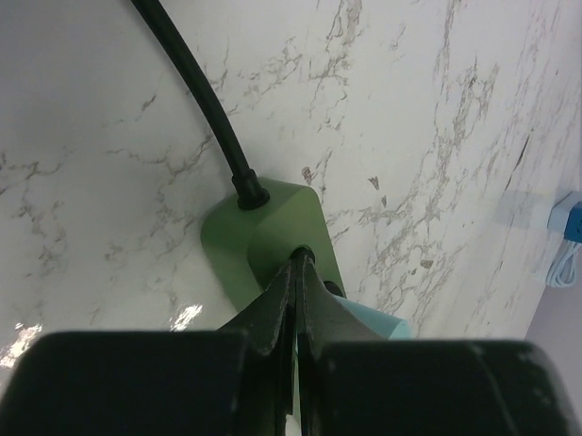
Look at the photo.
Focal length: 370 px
Compute the depth of the spot at pixel x=66, y=306 in camera coordinates. -> 5.0in
Which is at less depth: the spot at pixel x=253, y=99 or the spot at pixel x=185, y=11? -> the spot at pixel x=185, y=11
Give the depth of the spot at pixel x=212, y=81 relative to the camera. -> 5.7in
From where this photo was taken, how far away is the spot at pixel x=213, y=136? -> 5.9in
For the log: distance between the spot at pixel x=253, y=99 and the spot at pixel x=66, y=306? -> 4.2in
Checking: how far is the spot at pixel x=333, y=284 from my camera right now? -> 7.1in
